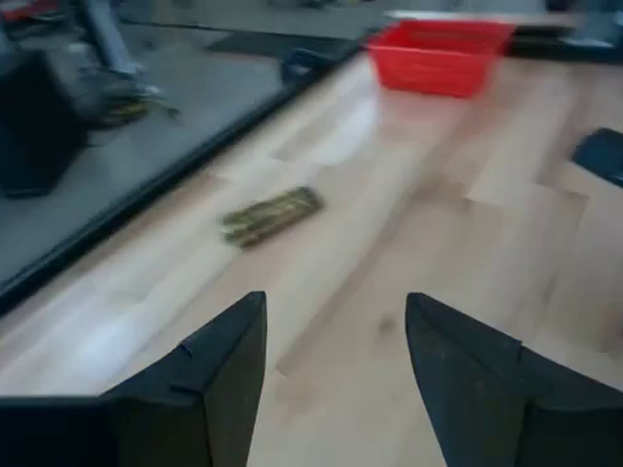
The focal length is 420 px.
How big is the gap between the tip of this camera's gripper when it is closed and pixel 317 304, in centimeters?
20.1

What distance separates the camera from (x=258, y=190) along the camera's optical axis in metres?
0.43

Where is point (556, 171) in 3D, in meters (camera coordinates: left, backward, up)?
(-0.221, -0.385, 0.056)

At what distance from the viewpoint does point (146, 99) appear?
2806 millimetres

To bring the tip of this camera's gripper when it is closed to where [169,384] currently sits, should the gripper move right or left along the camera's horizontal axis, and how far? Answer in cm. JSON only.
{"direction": "left", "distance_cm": 2.7}

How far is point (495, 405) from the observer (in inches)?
2.64

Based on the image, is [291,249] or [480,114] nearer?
[291,249]

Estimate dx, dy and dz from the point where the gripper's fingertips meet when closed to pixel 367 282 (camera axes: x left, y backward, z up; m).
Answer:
(-0.035, -0.208, -0.017)

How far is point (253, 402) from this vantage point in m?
0.09

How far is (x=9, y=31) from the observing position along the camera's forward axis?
2.58 m

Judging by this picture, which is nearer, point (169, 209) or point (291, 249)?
point (291, 249)

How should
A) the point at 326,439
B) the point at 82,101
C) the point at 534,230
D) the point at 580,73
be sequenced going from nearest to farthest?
the point at 326,439 → the point at 534,230 → the point at 580,73 → the point at 82,101

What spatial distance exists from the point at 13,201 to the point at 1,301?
2105 mm

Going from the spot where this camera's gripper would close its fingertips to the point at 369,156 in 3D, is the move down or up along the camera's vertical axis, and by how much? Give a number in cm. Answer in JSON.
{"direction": "up", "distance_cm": 10.1}

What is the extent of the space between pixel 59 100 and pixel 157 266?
93.55 inches

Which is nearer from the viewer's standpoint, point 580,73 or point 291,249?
point 291,249

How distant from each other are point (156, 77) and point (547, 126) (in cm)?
318.1

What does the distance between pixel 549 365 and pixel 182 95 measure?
117.64 inches

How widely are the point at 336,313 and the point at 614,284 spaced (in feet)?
0.62

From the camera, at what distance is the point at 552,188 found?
1.211ft

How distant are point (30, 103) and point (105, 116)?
0.66 metres

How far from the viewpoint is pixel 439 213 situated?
0.36m

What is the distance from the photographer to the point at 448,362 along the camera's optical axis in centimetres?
8.2

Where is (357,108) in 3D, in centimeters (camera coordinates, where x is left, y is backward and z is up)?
(-5.7, -53.1, 15.7)

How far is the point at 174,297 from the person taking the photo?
33.1 cm

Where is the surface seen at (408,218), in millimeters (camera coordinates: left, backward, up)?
(-83, -366, 13)

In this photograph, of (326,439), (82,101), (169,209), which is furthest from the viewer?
(82,101)
